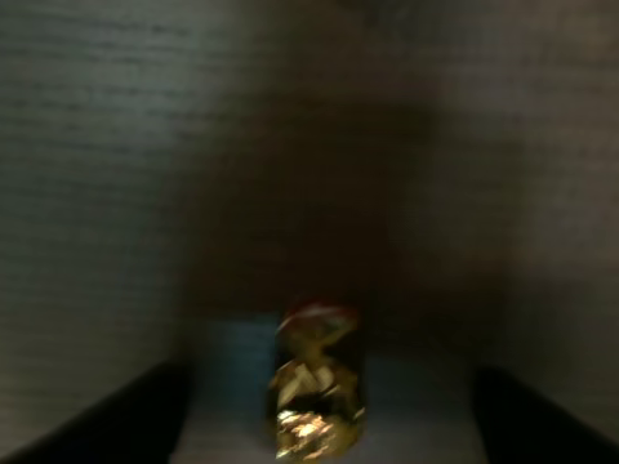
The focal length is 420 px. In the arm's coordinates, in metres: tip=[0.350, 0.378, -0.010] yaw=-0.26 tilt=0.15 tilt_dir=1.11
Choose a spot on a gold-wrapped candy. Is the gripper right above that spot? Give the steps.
Gold-wrapped candy: at (317, 382)
Going straight down, the gripper lands at: (335, 365)
Offset right in the image ≈ -0.003 m
Offset up in the image ≈ 0.005 m (as if seen from straight overhead; perspective puts the point's pixel below the landing spot)
Image right, in the arm's axes = (cos(yaw), sin(yaw)) = (cos(-0.26), sin(-0.26)) = (0.966, -0.257)
Image up, in the arm's axes = (-sin(yaw), cos(yaw)) = (0.257, 0.966)
Move = offset right × image right + offset up × image up = -0.003 × (0.966, -0.257) + 0.005 × (0.257, 0.966) = (-0.002, 0.006) m
New position = tip + move = (0.350, 0.378) + (-0.002, 0.006) = (0.348, 0.384) m
Length of the move = √((-0.002)² + 0.006²) = 0.006 m
Lined up (within 0.02 m)? 0.006 < 0.02, so yes
